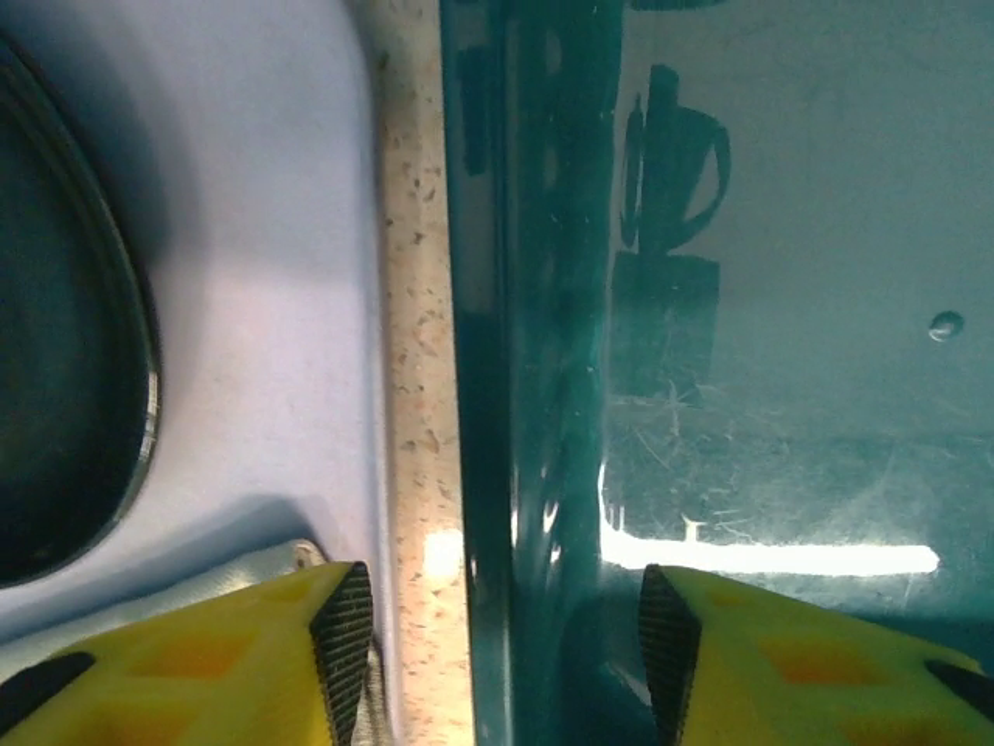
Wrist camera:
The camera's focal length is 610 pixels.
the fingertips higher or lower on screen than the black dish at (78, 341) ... lower
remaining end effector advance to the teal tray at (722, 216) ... 48 mm
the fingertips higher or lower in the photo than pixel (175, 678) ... higher
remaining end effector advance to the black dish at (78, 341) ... 46 mm
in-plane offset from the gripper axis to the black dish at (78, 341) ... left 90 mm, then up 21 mm
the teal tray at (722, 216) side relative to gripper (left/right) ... right
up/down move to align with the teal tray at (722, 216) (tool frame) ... up 47 mm
